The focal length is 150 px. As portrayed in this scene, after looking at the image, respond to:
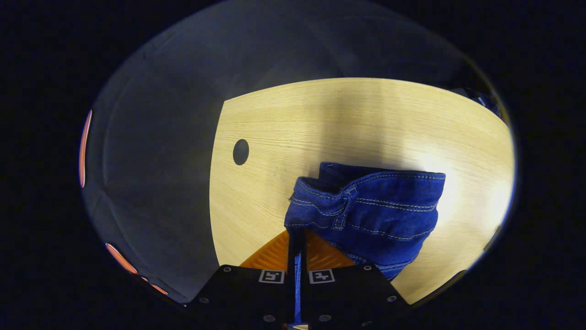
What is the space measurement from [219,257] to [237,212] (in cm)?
35.0

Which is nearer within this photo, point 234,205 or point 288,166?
point 288,166

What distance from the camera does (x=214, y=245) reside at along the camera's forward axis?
16.69 inches

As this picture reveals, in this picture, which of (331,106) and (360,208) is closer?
(360,208)

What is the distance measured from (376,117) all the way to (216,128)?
1.334 feet

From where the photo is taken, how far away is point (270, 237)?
24.6 centimetres

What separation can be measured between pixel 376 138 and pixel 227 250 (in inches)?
19.65

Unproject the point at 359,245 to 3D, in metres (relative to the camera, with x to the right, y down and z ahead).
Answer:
(0.073, 0.097, 0.132)

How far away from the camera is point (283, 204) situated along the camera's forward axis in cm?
22.9

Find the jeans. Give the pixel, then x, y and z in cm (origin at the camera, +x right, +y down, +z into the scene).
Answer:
(366, 206), at (7.7, 4.5, 14.0)

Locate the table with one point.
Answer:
(357, 123)

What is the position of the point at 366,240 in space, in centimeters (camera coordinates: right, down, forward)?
(7.9, 9.0, 13.0)

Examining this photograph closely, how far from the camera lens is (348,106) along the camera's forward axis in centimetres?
17.3

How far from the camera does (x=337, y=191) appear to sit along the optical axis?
145 mm

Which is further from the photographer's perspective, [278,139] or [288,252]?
[278,139]

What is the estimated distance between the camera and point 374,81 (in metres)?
0.149

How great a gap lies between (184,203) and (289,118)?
0.365 metres

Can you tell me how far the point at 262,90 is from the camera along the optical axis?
0.276 m

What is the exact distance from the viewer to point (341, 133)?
7.06 inches
